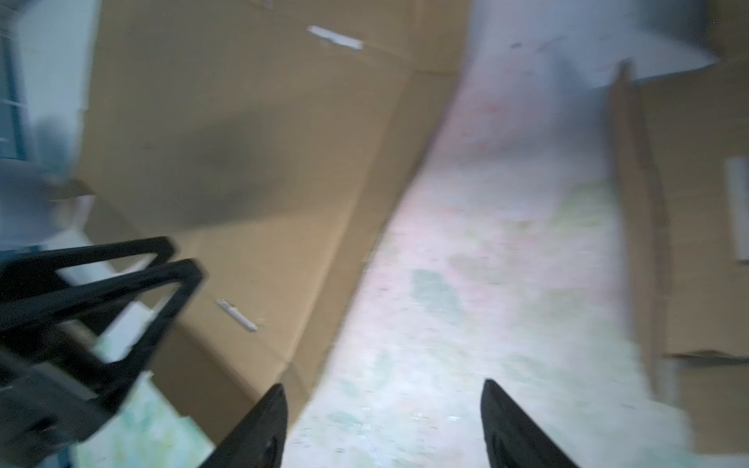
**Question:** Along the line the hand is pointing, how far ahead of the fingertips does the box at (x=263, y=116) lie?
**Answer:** 0.223 m.

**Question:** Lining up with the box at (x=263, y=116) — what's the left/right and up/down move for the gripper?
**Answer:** 0.111 m to the left and 0.077 m up.

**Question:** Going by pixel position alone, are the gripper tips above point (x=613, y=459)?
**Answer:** Yes.

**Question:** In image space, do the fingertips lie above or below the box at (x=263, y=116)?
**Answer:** Below.

